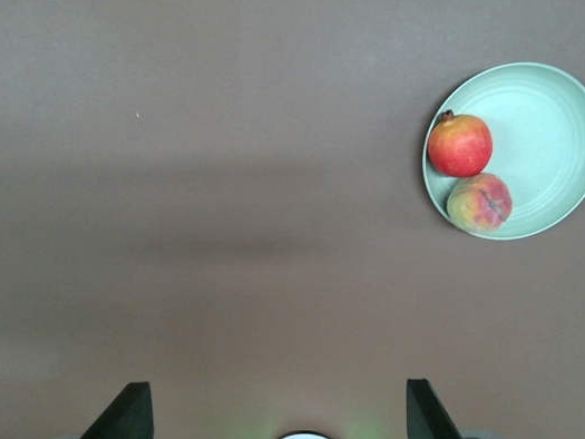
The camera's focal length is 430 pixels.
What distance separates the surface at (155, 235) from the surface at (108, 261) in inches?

Around 3.5 in.

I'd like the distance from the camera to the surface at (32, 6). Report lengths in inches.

Around 22.7 in.

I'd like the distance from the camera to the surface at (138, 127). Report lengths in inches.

Around 23.8 in.

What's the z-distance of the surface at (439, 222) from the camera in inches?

Around 23.4 in.

